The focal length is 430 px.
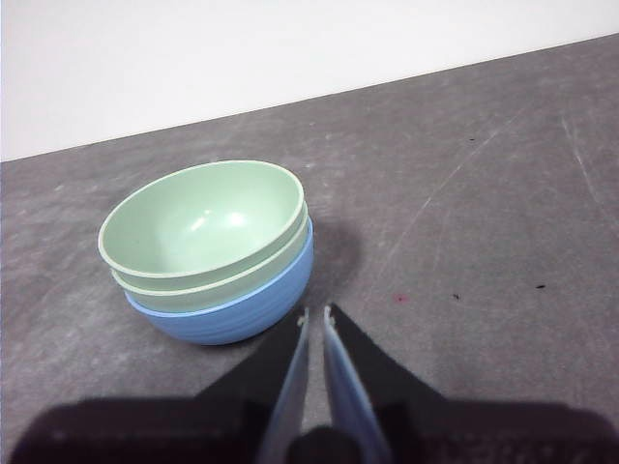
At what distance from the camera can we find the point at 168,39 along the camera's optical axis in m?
0.73

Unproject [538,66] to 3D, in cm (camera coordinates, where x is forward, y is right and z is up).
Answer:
(63.1, 31.8, 23.7)

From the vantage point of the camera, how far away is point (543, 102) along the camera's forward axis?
1.709ft

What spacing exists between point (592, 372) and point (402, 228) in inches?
7.07

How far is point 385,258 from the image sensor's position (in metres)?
0.35

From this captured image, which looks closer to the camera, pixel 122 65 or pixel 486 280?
pixel 486 280

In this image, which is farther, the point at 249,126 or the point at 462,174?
the point at 249,126

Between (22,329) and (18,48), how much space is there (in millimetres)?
608

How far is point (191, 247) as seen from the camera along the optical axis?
37.0cm

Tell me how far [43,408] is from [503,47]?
74.7 centimetres

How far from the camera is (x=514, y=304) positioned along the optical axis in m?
0.28

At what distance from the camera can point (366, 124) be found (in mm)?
600

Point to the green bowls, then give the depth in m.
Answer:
(203, 227), 0.377 m

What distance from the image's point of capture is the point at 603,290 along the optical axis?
0.27 meters

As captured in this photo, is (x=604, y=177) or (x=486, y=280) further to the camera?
(x=604, y=177)

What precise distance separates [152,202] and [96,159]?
494 mm

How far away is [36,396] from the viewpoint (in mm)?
305

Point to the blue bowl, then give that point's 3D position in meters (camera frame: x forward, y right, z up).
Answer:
[242, 307], at (0.261, -0.045, -0.046)

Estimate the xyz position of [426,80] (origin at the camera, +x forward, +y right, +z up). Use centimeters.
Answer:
(69.4, 17.3, 23.8)
